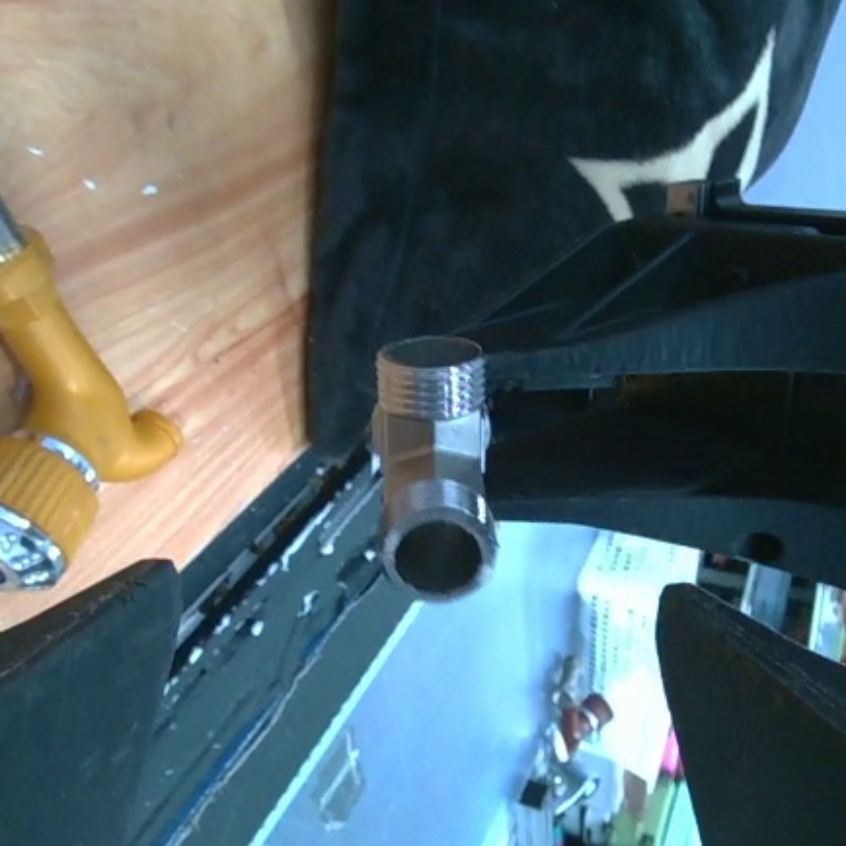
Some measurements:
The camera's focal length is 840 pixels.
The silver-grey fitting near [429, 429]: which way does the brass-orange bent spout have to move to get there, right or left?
right

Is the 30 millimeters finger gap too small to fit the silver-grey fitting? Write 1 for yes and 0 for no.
0

